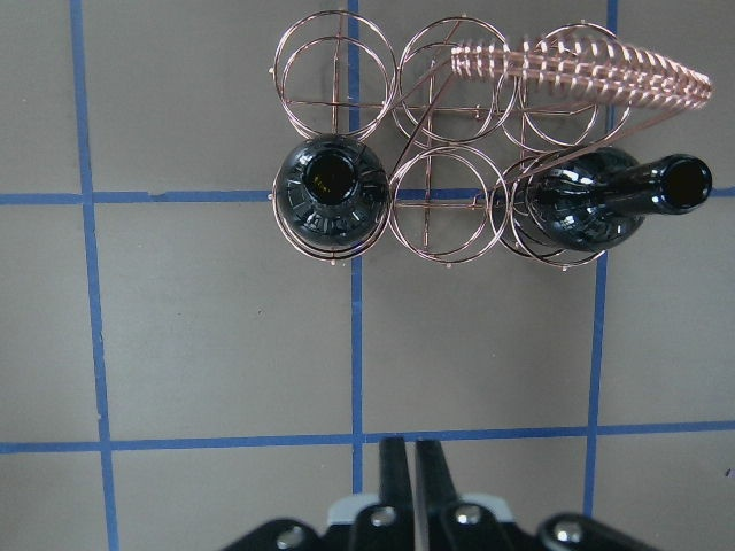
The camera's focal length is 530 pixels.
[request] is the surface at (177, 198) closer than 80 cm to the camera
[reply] Yes.
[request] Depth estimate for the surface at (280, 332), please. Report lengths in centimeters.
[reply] Relative to the camera, the surface at (280, 332) sits at a depth of 51.0 cm.
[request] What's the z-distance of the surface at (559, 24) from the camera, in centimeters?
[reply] The depth of the surface at (559, 24) is 48.7 cm.
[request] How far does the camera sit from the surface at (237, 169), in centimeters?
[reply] The distance from the camera to the surface at (237, 169) is 48.7 cm.
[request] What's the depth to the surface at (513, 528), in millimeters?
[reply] Along the camera's viewing axis, the surface at (513, 528) is 117 mm out.
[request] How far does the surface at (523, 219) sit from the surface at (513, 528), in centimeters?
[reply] A straight line from the surface at (513, 528) to the surface at (523, 219) would be 30.6 cm long.
